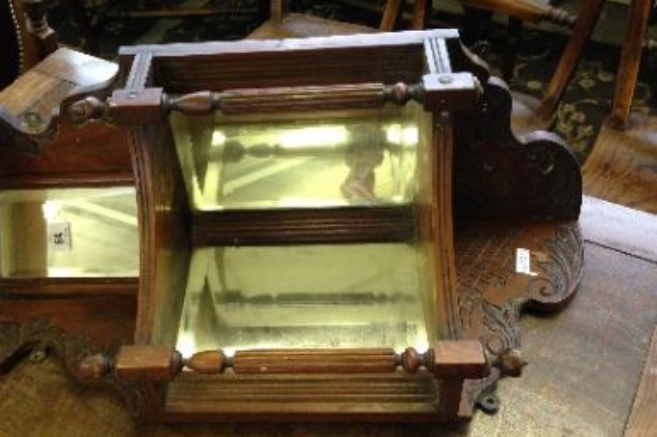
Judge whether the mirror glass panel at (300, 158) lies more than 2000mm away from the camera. No.
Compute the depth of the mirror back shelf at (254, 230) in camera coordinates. Roughly 124.0cm from the viewpoint.
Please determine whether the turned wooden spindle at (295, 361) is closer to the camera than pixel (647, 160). Yes.
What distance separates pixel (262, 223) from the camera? Looks like 123.8cm.
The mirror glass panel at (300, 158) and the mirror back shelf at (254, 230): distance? Best guess: 9.2cm.
